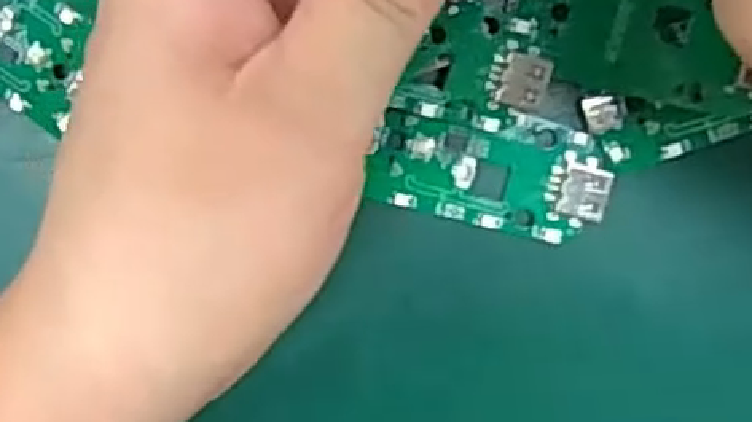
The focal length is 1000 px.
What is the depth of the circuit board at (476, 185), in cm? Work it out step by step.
Edge pixels: (376, 144), (610, 200)
Physical span ≈ 5.9 cm
Apparent span = √((610 − 376)² + (200 − 144)²) = 241 px
Depth = focal length × physical span / apparent span = 1000 × 5.9 / 241 = 24.5 cm
